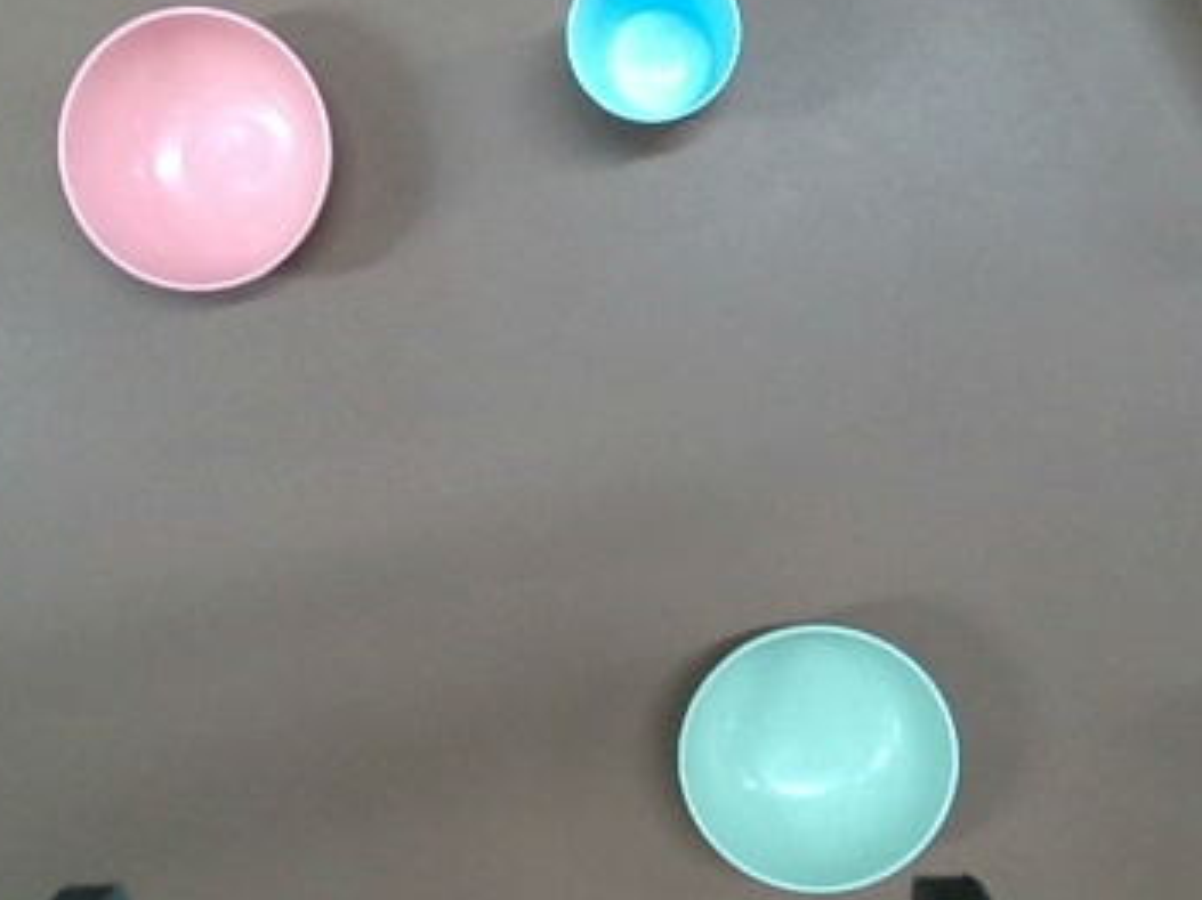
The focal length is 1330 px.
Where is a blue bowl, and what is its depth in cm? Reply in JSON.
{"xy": [655, 25], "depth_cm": 64.6}
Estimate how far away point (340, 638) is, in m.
0.71
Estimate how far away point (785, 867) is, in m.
0.67
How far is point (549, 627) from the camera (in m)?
0.70
